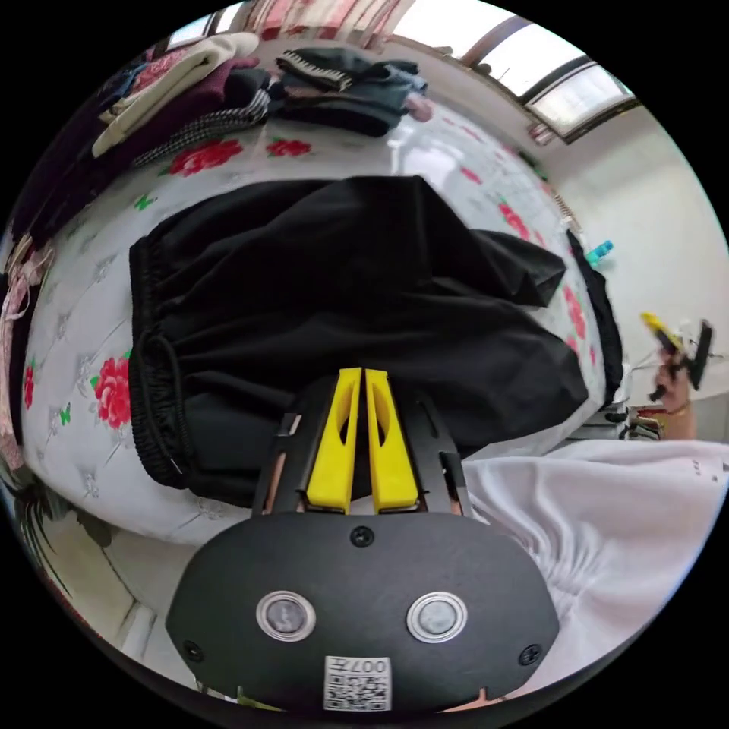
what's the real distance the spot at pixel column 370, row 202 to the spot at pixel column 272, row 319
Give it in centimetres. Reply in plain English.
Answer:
It comes to 14 centimetres.
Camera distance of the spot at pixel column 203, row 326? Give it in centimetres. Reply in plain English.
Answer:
It's roughly 17 centimetres from the lens.
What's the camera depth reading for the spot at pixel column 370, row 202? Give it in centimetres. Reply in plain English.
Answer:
I'd say 16 centimetres.
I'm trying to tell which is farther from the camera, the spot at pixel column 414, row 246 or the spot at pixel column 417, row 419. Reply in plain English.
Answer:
The spot at pixel column 414, row 246 is the more distant one.
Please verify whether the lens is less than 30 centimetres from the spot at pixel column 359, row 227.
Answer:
Yes
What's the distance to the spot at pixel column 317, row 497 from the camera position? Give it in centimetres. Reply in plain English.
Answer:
Depth: 6 centimetres.
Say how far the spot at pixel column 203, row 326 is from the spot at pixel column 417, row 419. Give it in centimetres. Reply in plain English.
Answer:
They're about 21 centimetres apart.
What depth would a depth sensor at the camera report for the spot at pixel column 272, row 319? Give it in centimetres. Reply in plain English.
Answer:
About 18 centimetres.
